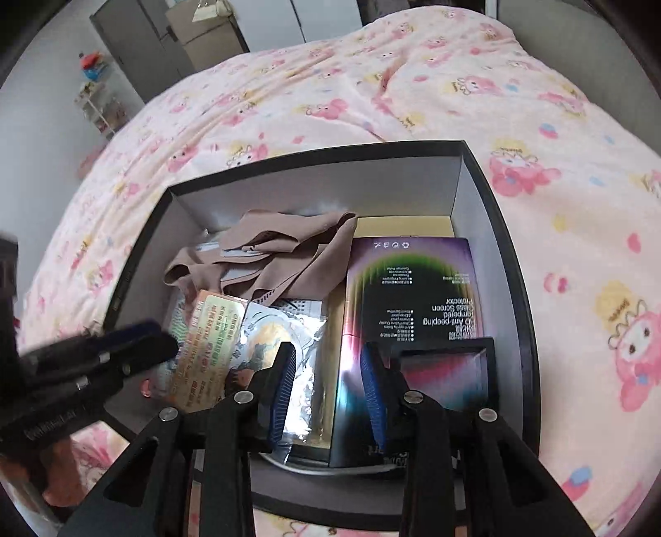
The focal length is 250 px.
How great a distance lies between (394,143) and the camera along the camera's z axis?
173 millimetres

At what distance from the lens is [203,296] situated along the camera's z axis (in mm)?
203

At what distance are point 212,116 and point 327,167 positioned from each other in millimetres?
495

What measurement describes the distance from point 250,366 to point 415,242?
0.536 feet

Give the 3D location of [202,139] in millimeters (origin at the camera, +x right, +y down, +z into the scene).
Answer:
(-271, -310, 440)

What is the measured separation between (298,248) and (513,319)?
156 mm

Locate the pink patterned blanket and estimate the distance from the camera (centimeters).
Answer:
(413, 83), 33.3 centimeters

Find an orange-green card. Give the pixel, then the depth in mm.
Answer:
[207, 343], 193 mm

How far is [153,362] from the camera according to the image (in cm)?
10.3

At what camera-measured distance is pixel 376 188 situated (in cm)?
21.2

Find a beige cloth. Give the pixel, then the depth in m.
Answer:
[273, 256], 0.201 m

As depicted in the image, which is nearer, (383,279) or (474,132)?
(383,279)

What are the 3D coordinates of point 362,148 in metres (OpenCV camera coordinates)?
(0.027, -0.106, 0.180)

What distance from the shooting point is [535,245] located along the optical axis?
173 mm

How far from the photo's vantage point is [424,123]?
0.924 ft

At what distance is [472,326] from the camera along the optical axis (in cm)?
15.7

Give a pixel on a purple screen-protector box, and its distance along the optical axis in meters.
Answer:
(413, 298), 0.178 meters

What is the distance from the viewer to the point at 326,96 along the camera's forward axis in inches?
15.61

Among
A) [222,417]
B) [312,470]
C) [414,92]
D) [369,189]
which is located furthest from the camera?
[414,92]

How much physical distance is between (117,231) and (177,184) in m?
0.305

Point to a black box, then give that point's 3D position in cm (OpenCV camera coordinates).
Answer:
(508, 249), at (9.9, -1.8, 11.3)

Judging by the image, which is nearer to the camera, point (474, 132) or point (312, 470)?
point (312, 470)

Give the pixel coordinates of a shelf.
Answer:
(101, 109)
